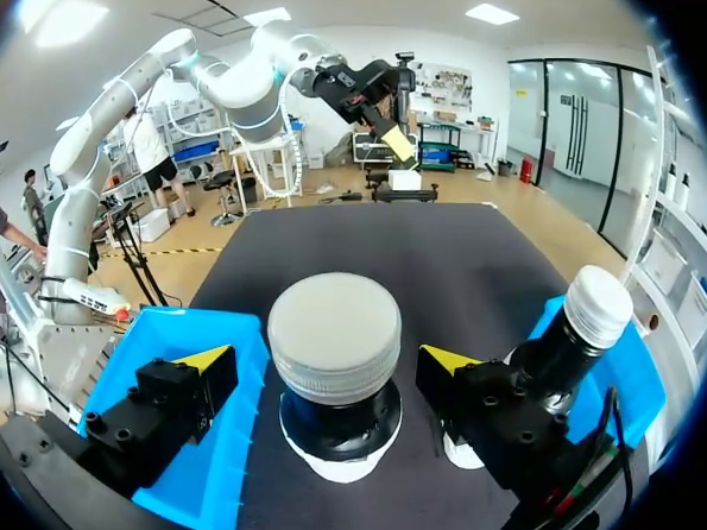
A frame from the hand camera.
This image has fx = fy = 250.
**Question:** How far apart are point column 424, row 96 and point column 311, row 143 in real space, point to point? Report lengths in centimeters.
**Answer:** I get 209.7 centimeters.

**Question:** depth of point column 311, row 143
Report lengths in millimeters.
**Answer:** The camera is 3696 millimeters from point column 311, row 143.

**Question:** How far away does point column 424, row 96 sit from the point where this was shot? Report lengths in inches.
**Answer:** Somewhere near 135.2 inches.

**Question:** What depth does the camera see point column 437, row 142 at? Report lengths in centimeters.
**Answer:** That's 369.9 centimeters.

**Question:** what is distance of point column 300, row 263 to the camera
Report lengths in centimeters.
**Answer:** 42.8 centimeters or so.

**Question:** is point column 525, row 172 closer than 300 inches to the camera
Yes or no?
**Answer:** yes

